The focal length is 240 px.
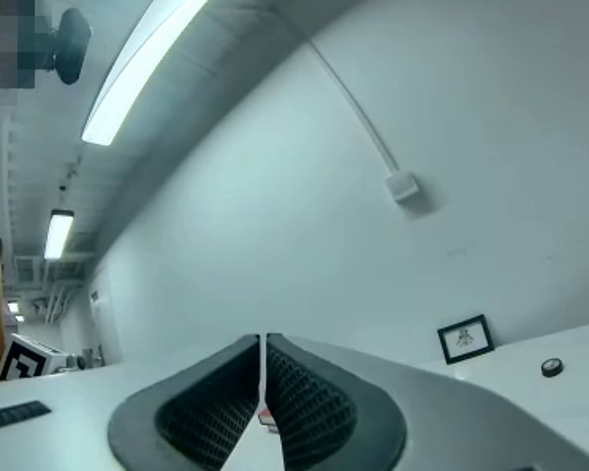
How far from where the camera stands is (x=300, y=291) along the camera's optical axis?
3.286 ft

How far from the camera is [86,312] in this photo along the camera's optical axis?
3018 millimetres

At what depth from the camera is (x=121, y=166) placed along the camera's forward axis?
1797 mm

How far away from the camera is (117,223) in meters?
2.152

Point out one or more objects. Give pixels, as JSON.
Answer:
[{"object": "round pot", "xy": [553, 365]}]

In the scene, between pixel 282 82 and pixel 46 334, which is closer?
pixel 282 82

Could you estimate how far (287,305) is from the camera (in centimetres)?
103.4

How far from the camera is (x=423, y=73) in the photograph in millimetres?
733

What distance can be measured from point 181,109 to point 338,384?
197.2cm

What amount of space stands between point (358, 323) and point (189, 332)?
3.644ft

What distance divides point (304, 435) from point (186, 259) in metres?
1.532

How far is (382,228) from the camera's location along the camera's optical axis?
0.836 meters

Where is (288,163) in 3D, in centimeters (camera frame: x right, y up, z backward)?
(-2.1, 32.1, -104.0)

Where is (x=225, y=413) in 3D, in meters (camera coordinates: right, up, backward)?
(-0.025, -0.072, -0.082)

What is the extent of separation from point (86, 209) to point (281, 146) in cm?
249.4

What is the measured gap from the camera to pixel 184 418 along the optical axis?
0.062 m

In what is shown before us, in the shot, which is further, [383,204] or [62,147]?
[62,147]
